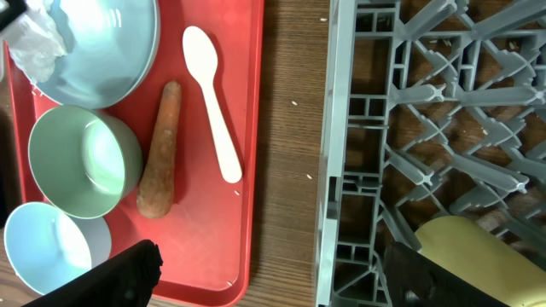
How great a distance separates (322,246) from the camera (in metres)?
0.189

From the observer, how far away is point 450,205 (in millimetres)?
257

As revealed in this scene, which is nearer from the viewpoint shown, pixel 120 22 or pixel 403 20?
pixel 403 20

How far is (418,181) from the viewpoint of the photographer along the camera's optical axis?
0.178 m

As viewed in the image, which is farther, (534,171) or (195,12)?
(195,12)

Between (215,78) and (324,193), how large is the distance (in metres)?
0.166

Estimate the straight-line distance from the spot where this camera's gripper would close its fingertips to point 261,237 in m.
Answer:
0.221

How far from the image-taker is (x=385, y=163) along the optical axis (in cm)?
25.2

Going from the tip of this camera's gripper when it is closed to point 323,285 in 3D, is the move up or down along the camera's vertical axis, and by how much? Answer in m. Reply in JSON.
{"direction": "down", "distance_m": 0.058}

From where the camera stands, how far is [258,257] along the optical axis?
1.027ft

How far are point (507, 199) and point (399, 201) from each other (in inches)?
3.67

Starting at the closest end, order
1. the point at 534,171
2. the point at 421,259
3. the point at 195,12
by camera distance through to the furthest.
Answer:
the point at 421,259
the point at 534,171
the point at 195,12

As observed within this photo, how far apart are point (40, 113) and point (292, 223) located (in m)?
0.332

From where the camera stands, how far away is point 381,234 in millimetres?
269

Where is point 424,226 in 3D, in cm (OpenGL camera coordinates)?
(12.8, -6.1, -22.8)

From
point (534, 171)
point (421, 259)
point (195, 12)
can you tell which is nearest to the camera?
point (421, 259)

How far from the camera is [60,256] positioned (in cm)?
36.4

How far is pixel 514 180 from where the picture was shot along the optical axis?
0.165m

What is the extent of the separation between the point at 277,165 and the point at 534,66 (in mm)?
229

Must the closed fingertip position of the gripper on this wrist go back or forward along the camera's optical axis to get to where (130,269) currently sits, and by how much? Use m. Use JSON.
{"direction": "back", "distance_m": 0.019}

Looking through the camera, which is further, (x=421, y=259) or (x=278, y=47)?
(x=278, y=47)

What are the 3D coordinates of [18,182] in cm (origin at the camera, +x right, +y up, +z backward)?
(-33.6, -3.9, -36.6)

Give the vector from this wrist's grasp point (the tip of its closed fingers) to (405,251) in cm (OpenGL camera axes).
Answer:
(4.0, 0.5, 1.3)

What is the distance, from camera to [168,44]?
28.7 centimetres

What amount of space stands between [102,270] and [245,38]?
24.7 centimetres

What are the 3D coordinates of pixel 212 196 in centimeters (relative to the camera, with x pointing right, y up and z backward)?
(-6.4, -4.9, -30.8)

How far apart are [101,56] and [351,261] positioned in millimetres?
341
